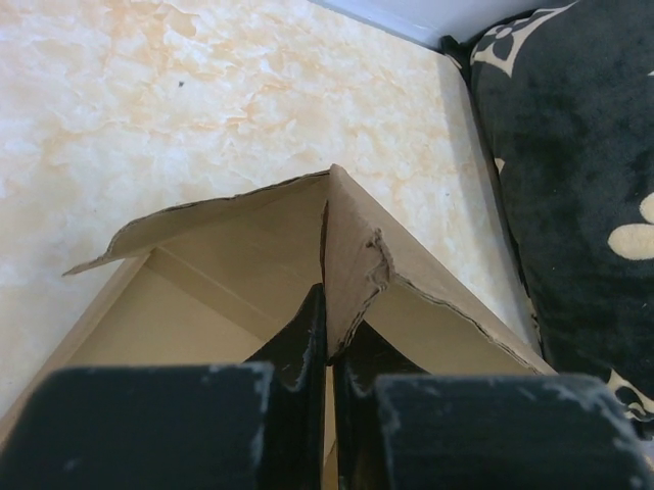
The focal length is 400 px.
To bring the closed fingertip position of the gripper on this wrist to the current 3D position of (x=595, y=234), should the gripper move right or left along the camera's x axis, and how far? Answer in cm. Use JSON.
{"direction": "right", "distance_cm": 30.6}

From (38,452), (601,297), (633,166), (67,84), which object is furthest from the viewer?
(601,297)

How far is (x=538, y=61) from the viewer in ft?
1.62

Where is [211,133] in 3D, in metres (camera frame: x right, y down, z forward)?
(-0.114, -0.105, 0.373)

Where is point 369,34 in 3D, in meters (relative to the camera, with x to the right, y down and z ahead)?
(0.048, -0.275, 0.516)

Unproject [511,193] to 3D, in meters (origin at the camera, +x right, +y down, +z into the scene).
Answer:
(0.249, -0.073, 0.552)

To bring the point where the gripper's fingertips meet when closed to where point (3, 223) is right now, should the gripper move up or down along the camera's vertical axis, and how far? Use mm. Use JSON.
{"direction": "up", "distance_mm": 35}

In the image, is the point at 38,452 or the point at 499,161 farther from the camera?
the point at 499,161

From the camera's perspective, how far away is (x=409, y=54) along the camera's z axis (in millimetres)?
553

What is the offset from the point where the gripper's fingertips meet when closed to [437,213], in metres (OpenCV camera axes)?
(0.140, -0.062, 0.383)

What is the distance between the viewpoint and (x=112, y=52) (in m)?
0.34

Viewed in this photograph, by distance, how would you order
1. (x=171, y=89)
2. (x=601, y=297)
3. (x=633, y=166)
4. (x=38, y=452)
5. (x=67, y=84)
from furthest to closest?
(x=601, y=297) → (x=633, y=166) → (x=171, y=89) → (x=67, y=84) → (x=38, y=452)

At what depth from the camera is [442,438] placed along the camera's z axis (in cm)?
3.1

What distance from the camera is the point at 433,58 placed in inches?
22.99

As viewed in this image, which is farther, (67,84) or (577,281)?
(577,281)

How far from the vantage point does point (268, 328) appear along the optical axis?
1.109 ft

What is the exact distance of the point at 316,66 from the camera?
457mm

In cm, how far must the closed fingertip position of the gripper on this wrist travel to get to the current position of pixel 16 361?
25.3

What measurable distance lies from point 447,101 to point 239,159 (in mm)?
351

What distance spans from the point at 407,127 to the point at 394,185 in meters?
0.09

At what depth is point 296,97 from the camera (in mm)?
435

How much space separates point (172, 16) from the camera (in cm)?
37.0

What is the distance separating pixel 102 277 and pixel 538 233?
49.8cm

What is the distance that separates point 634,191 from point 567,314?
17.1 cm

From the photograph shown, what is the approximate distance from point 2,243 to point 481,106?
1.896 feet

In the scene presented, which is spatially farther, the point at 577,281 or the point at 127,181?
the point at 577,281

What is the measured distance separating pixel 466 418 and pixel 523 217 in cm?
56.7
